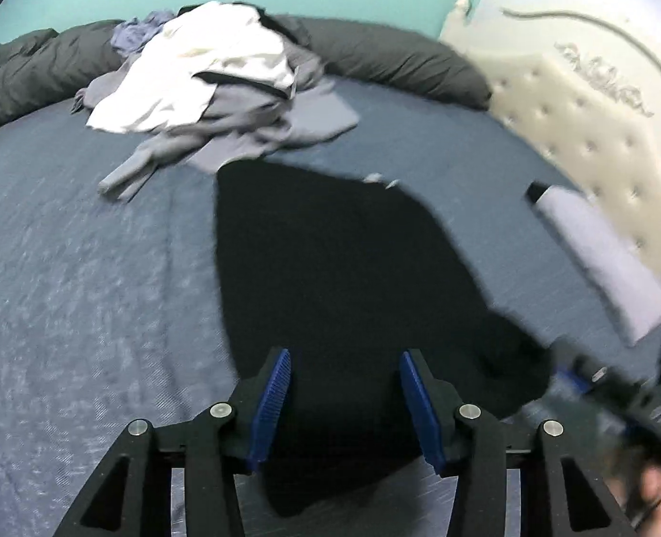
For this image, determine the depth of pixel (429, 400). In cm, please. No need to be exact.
8 centimetres.
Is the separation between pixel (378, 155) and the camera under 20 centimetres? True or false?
False
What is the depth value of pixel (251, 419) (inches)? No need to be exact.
Looks like 3 inches.
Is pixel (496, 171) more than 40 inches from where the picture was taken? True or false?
False
